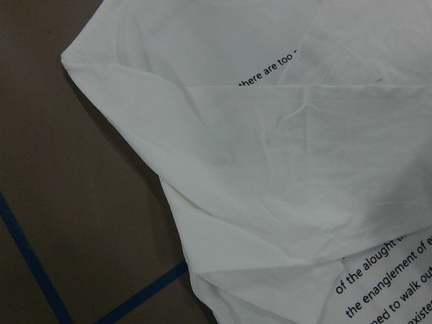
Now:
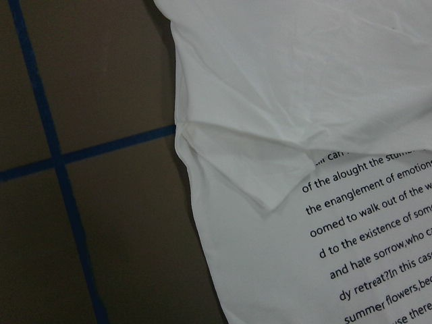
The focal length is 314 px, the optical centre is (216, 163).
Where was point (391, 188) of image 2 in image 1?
[425, 258]
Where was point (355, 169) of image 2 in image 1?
[383, 249]
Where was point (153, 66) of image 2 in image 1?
[147, 202]
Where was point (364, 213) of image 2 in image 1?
[405, 296]
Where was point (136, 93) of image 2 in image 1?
[137, 238]
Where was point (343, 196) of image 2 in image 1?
[379, 284]
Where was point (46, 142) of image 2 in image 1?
out of view
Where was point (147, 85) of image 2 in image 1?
[146, 225]
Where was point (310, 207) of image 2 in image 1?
[350, 308]
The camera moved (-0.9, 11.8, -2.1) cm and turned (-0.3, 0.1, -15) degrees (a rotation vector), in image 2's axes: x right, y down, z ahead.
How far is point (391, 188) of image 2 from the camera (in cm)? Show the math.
Match in image 1: (425, 258)
Lens distortion: small
Corrected for the turn = (425, 258) rotated by (0.3, -0.1, 15) degrees = (392, 307)
Disparity in y = 307 - 188 = 119 px
Pixels from centre = 307 - 163 = 144 px
Depth = (focal length * move down - pixels from centre * move ahead) / disparity = (314 * 11.8 - 144 * (-2.1)) / 119 = (3705.2 - (-302.4)) / 119 = 4007.6 / 119 = 33.7 cm
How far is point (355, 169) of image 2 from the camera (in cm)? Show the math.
Match in image 1: (383, 249)
Lens distortion: small
Corrected for the turn = (383, 249) rotated by (0.3, -0.1, 15) degrees = (354, 287)
Disparity in y = 287 - 169 = 118 px
Pixels from centre = 287 - 163 = 124 px
Depth = (focal length * move down - pixels from centre * move ahead) / disparity = (314 * 11.8 - 124 * (-2.1)) / 118 = (3705.2 - (-260.4)) / 118 = 3965.6 / 118 = 33.6 cm
